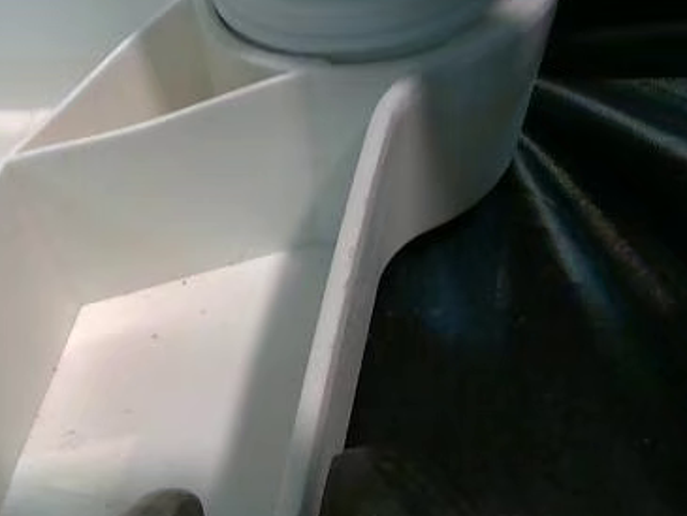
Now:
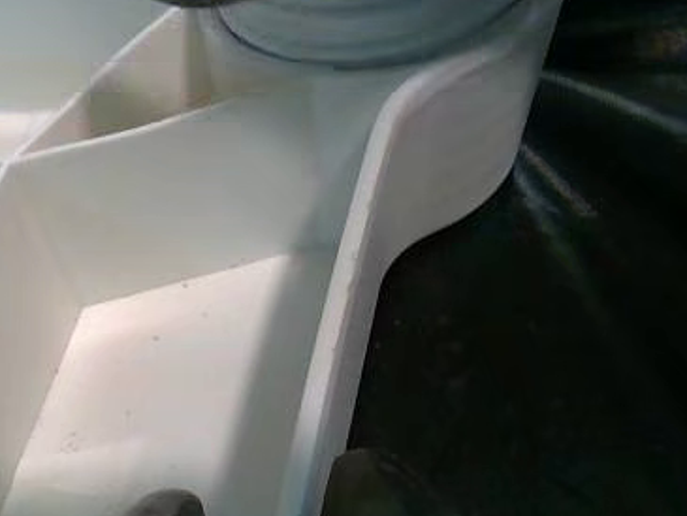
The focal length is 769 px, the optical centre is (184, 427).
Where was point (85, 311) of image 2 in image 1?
[84, 309]
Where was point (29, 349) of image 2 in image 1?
[29, 346]
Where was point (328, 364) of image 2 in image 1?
[327, 363]
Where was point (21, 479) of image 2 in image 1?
[20, 477]
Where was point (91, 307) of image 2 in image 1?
[90, 306]
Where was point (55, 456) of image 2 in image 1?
[54, 455]
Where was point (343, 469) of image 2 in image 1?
on the gripper
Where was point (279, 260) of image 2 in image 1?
[277, 257]
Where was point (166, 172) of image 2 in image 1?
[167, 168]
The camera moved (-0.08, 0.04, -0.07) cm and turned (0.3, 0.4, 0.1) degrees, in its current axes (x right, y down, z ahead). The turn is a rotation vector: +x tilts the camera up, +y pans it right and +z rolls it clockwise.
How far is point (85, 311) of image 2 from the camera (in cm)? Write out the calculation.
Same point in image 1: (84, 309)
Lens distortion: small
With the camera's turn undone = (84, 309) rotated by (-0.3, -0.4, -0.1) degrees = (78, 313)
Parallax in x = 78 − 85 = -7 px, too small to triangulate
Depth ≈ 15.6 cm
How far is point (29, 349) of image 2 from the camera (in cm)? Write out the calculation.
Same point in image 1: (29, 346)
Lens distortion: small
With the camera's turn undone = (29, 346) rotated by (-0.3, -0.4, -0.1) degrees = (23, 350)
Parallax in x = 23 − 29 = -6 px, too small to triangulate
Depth ≈ 14.3 cm
